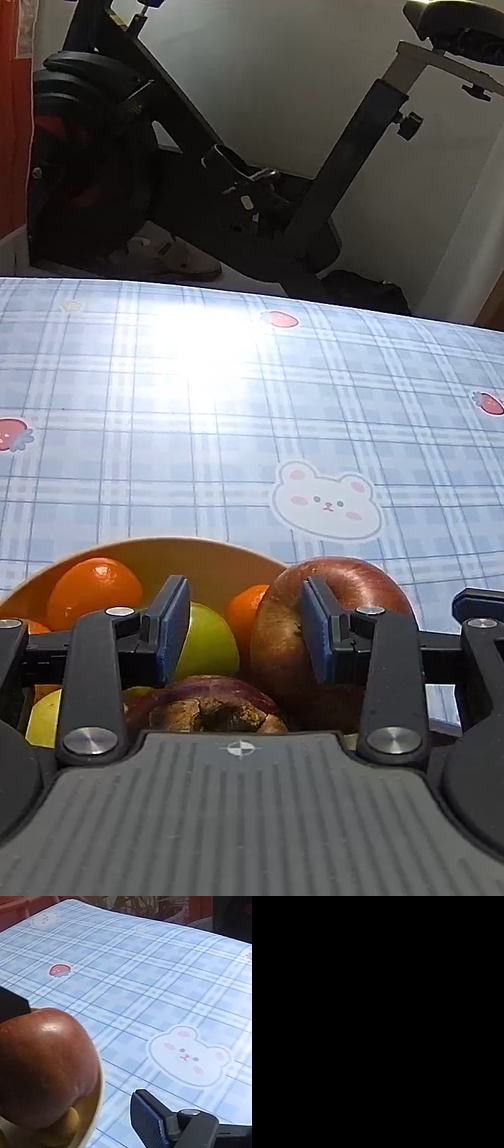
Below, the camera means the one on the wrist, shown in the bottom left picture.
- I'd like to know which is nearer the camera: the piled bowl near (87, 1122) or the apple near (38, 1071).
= apple
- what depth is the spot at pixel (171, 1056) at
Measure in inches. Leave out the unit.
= 10.3
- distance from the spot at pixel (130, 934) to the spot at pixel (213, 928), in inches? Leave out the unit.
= 30.7
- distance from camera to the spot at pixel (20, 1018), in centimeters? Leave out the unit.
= 15.7
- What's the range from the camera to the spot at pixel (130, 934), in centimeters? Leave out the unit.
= 42.7
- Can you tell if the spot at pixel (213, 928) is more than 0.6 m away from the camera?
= Yes
